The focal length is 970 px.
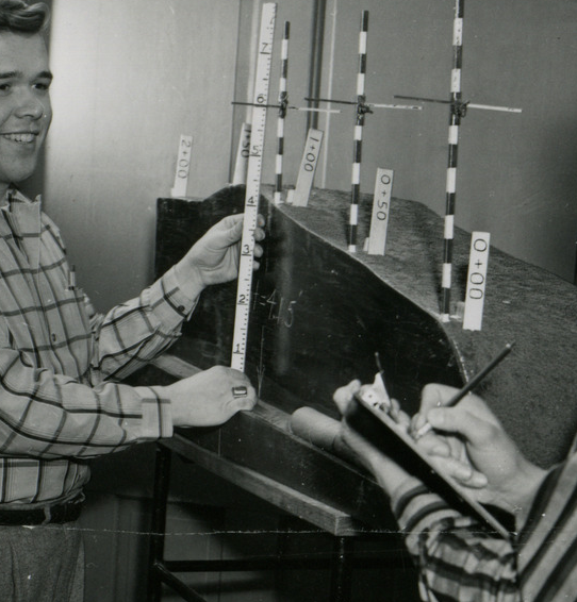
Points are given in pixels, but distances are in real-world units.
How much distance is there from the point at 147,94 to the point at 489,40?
53 cm

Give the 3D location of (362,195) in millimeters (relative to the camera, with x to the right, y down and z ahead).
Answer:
(117, -167, 1530)

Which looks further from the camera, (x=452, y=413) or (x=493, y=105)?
(x=493, y=105)

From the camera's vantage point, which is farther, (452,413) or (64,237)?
(64,237)

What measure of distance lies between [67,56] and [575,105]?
781mm

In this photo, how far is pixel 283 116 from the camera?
150 cm

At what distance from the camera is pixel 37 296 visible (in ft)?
5.18

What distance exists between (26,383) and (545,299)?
0.77m

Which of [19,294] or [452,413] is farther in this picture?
[19,294]

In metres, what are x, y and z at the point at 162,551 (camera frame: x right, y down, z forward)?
(-0.23, 0.45, 1.75)

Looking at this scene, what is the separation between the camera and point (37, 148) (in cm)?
156

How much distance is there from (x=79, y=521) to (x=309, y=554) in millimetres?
532

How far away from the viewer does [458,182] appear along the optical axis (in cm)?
146

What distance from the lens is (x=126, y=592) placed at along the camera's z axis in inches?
69.4

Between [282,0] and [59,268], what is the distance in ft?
1.82

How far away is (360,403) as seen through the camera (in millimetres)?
1190

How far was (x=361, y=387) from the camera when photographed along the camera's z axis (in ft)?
4.50

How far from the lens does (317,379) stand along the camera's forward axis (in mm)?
1465

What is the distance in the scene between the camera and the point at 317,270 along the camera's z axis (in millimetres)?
1460

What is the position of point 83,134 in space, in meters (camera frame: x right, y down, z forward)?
(-0.33, -0.26, 1.57)

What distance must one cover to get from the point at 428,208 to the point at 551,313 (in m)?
0.27
